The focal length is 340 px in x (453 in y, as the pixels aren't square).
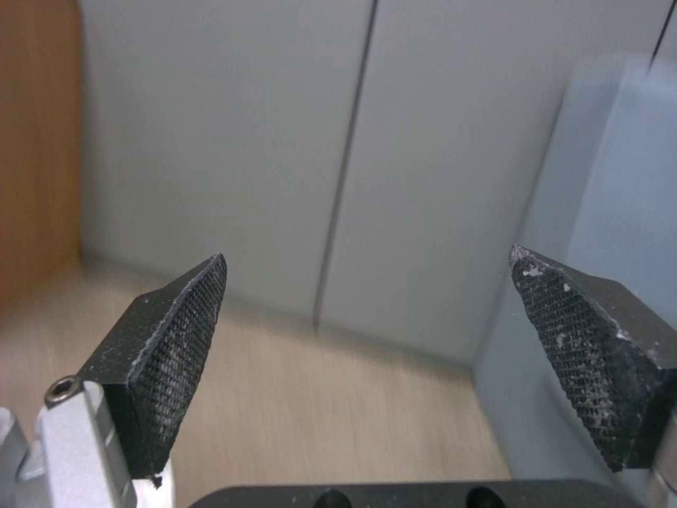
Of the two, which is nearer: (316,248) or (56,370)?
(56,370)

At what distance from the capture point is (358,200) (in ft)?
2.422

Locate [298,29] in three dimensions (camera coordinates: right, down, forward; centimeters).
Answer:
(-7.7, -32.1, 65.4)

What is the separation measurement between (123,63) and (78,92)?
0.350 feet

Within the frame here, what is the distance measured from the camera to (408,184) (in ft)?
2.392

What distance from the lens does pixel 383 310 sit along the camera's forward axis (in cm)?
80.5

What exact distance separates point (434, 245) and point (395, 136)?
20.1cm

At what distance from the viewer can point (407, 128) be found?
2.340 feet

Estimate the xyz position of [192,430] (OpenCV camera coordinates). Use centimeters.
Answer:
(-22.0, 20.1, 51.5)

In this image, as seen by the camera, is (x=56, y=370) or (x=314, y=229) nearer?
(x=56, y=370)

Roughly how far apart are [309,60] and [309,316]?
0.421m

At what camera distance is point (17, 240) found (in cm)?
61.0

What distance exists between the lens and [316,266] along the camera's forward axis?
0.783 m

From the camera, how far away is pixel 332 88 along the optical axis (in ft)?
2.261

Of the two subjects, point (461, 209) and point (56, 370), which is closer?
point (56, 370)

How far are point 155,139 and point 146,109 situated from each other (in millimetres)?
47

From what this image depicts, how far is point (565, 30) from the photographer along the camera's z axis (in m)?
0.617

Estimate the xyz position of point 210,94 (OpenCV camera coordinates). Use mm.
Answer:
(-261, -242, 694)

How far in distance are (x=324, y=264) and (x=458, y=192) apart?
0.317 metres

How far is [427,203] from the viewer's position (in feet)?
2.431

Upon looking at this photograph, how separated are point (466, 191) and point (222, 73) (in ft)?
1.772
